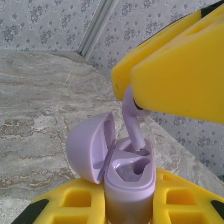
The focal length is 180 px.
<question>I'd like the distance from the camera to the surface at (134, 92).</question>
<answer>0.07 m</answer>
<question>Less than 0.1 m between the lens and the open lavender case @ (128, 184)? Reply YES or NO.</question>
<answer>YES</answer>
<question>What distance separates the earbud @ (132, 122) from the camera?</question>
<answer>0.08 m</answer>
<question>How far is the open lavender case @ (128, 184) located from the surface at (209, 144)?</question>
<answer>0.67 m</answer>
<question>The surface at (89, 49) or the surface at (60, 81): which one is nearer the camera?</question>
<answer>the surface at (60, 81)</answer>
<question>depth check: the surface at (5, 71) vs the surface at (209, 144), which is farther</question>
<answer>the surface at (209, 144)</answer>
